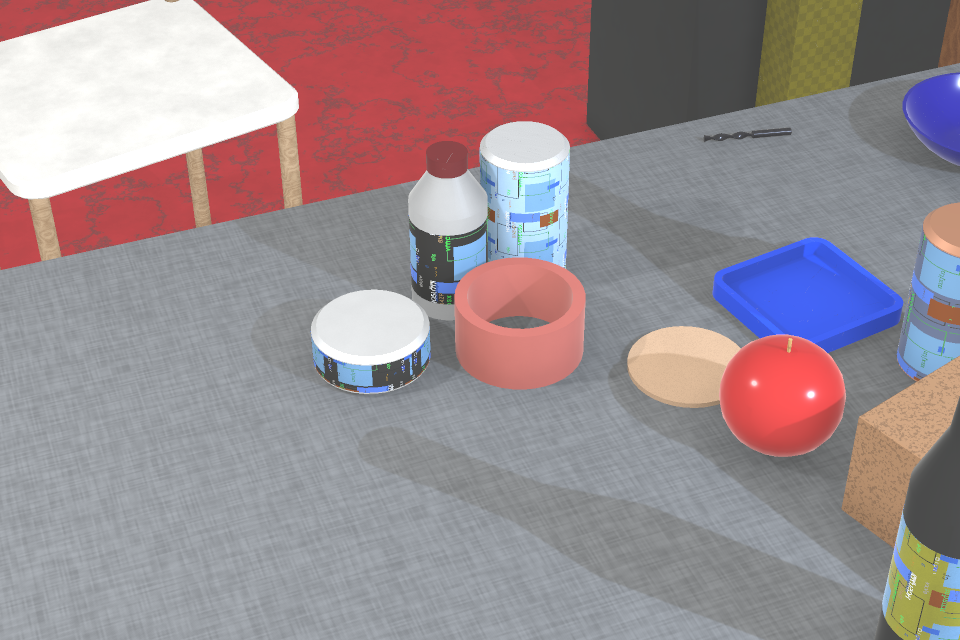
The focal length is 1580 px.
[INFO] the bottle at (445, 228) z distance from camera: 113.6 cm
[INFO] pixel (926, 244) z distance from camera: 106.7 cm
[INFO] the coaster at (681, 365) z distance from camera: 113.8 cm
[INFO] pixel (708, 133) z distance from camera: 139.5 cm
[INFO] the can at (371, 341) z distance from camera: 111.2 cm
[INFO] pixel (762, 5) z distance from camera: 260.8 cm
